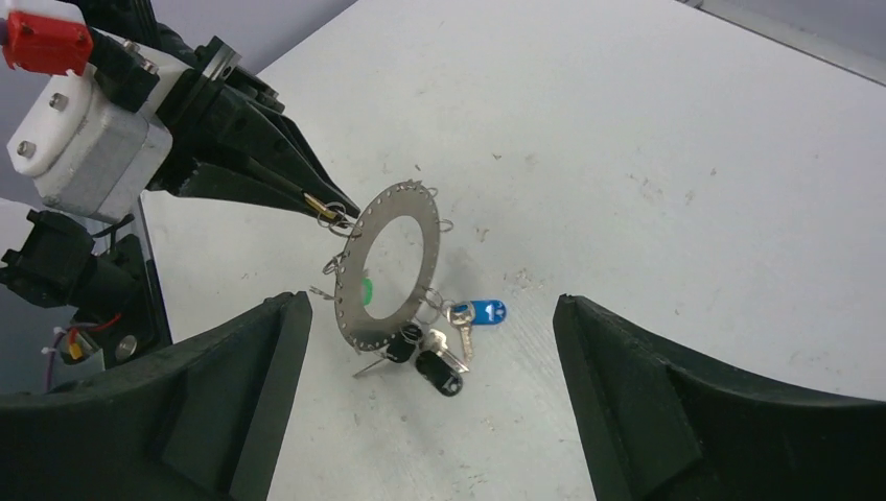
Question: How far away along the pointing direction is the blue tag @ (x=490, y=308) from the gripper fingertips?
a) 5.4 inches
b) 2.7 inches
Answer: a)

Question: Still short of the silver key @ (x=435, y=338) after the jaws advance 2 inches straight ahead?
a) Yes
b) No
Answer: a)

Question: Sideways distance, fingertips to the blue tag @ (x=490, y=308)?
a) right: 1.9 inches
b) left: 1.9 inches
Answer: a)

